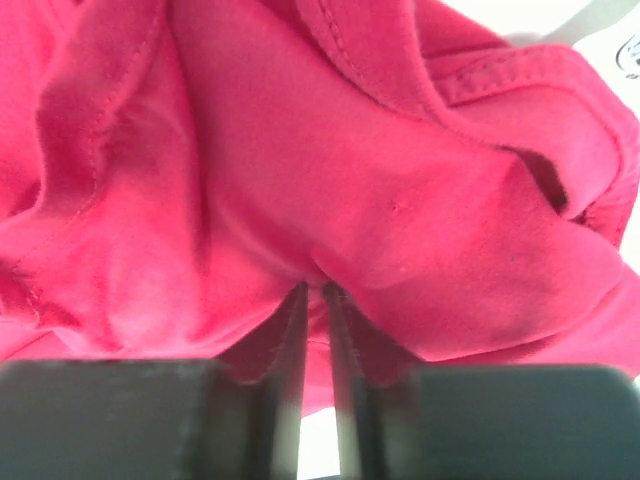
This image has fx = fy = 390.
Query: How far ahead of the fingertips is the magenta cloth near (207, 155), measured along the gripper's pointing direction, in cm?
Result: 0.6 cm.
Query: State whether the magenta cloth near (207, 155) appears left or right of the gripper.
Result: Left.
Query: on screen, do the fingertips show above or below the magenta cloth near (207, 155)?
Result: Below.
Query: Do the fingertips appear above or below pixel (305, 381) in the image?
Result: Above.
